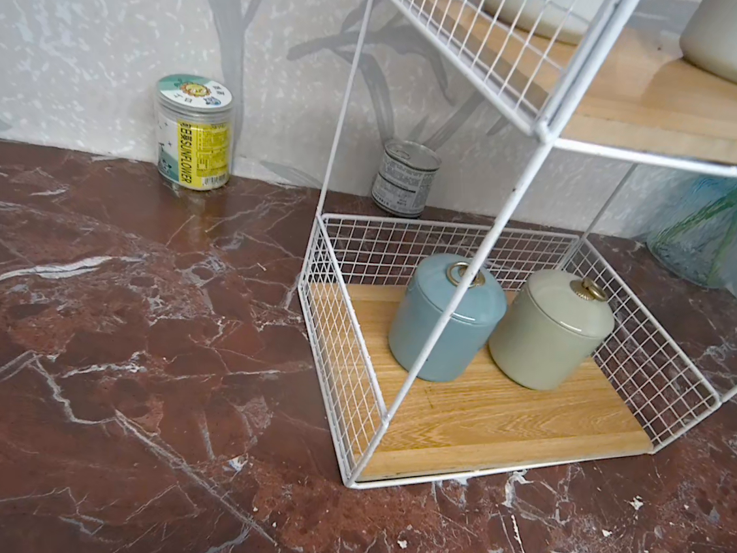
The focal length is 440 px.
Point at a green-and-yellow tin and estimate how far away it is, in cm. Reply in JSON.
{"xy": [190, 132], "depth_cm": 45.4}
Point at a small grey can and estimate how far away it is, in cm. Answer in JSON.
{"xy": [406, 177], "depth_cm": 53.9}
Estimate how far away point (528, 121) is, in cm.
15.3
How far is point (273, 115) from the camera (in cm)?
53.2
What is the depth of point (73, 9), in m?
0.43
